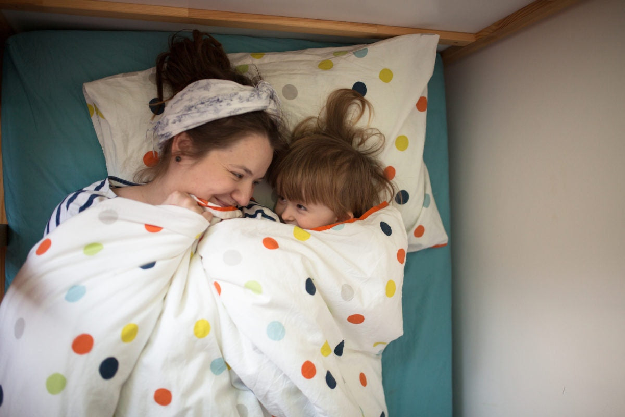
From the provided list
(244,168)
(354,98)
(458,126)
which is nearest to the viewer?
(244,168)

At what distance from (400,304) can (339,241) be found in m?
0.22

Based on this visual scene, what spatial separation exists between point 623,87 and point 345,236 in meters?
0.66

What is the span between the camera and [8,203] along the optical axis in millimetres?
963

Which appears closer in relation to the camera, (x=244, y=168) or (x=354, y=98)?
(x=244, y=168)

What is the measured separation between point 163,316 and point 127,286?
90 mm

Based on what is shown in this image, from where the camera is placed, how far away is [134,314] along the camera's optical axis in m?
0.74

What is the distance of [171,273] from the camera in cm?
80

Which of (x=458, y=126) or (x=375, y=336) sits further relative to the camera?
(x=458, y=126)

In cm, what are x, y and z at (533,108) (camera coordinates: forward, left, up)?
(110, -58, 26)

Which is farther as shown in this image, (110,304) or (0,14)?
(0,14)

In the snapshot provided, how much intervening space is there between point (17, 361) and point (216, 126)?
1.82ft

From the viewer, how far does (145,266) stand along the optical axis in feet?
2.49

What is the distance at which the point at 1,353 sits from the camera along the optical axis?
2.32 feet

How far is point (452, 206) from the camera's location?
1403 millimetres

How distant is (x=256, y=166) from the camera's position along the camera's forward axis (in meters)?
0.94

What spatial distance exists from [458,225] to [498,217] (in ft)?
0.56

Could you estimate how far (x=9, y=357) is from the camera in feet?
2.29

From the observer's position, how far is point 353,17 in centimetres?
109

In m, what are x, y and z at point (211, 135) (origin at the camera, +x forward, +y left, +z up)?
(0.90, 0.22, 0.16)

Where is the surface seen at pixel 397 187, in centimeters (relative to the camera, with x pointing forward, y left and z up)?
(115, -23, 6)

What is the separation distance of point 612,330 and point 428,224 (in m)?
0.48

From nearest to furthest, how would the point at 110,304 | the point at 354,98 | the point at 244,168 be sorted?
the point at 110,304 < the point at 244,168 < the point at 354,98
